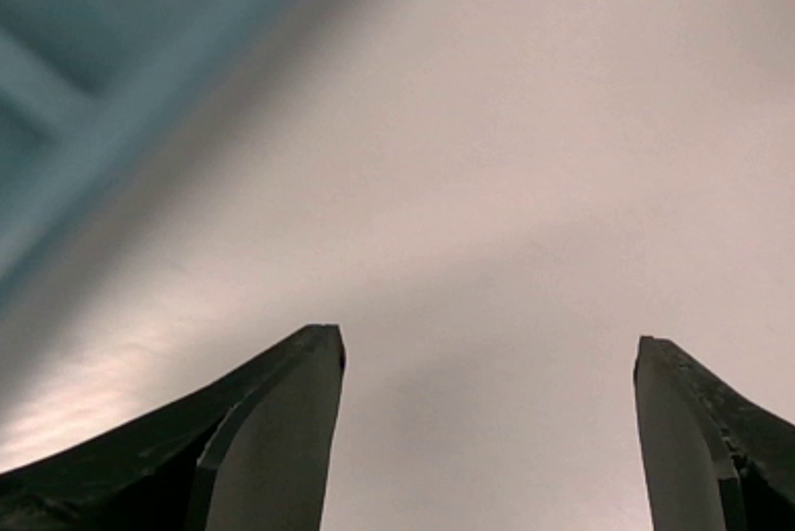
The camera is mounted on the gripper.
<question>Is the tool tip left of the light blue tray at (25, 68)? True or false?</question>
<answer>false</answer>
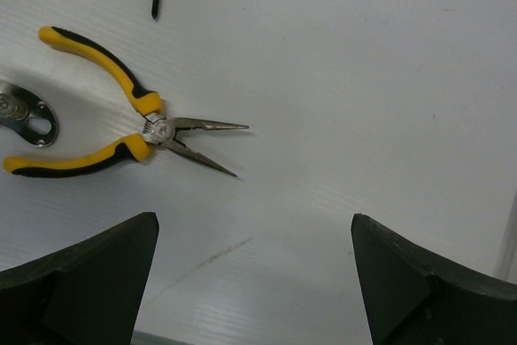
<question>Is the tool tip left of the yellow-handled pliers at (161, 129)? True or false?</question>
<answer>false</answer>
